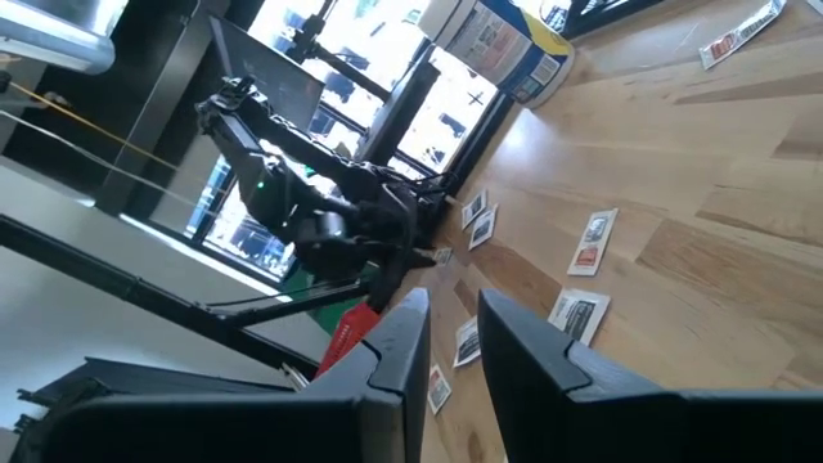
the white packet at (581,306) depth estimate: 12.5 inches
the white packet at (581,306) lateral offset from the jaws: 4.4 inches right
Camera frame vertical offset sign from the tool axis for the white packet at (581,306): Down
